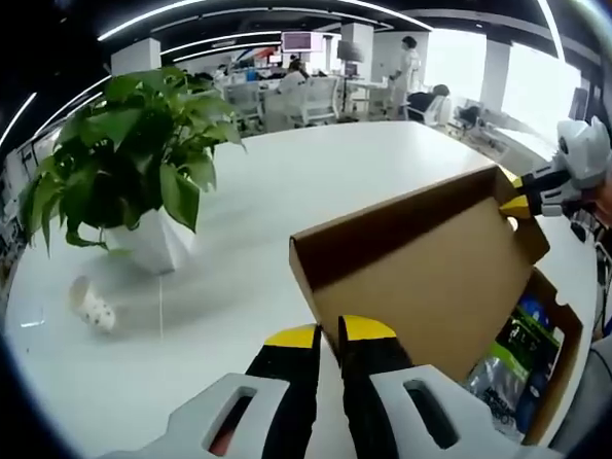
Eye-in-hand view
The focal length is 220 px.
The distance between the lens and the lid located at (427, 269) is 15.1cm.
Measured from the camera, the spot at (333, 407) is 17.3cm away.
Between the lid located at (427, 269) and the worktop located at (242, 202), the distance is 39.1cm.
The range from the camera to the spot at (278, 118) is 256.1cm.
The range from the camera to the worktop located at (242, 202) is 45.2cm.
